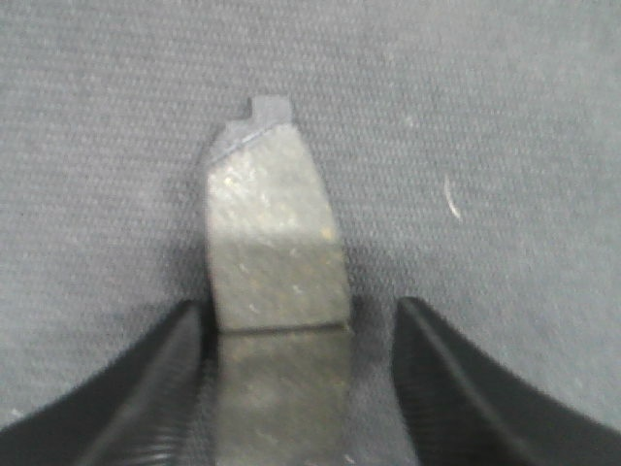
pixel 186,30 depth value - 126 millimeters
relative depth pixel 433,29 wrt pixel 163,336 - 38 millimeters
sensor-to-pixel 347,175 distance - 135 millimeters
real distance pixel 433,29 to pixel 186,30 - 67 millimeters
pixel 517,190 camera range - 141 millimeters
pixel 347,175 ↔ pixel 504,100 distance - 50 millimeters
